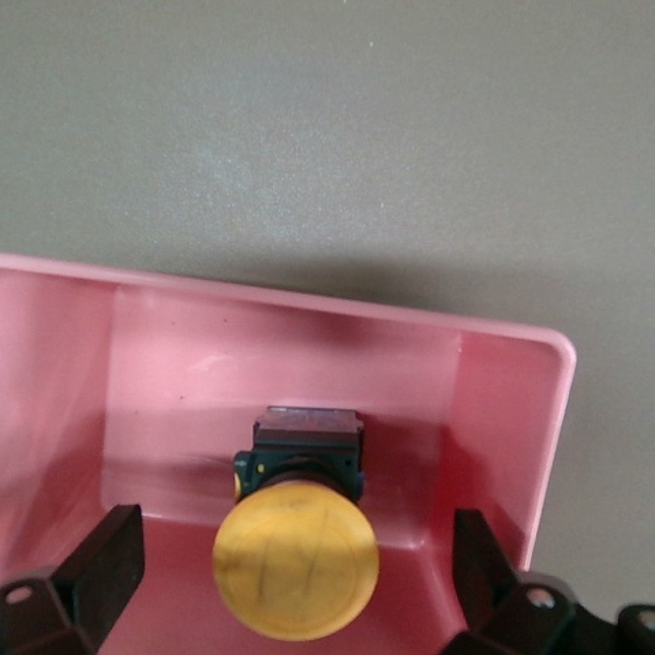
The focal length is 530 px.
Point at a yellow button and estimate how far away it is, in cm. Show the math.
Location: (296, 556)
Edges: (214, 561), (378, 561)
Span in the image = 378 - 214 = 164 px
Real span: about 3.7 cm
Distance = focal length * real span / span in the image = 530 * 3.7 / 164 = 12.0 cm
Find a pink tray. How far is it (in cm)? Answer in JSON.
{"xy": [113, 385], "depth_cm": 19.2}
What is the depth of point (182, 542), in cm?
19.3
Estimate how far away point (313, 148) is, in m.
0.18
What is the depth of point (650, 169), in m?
0.19
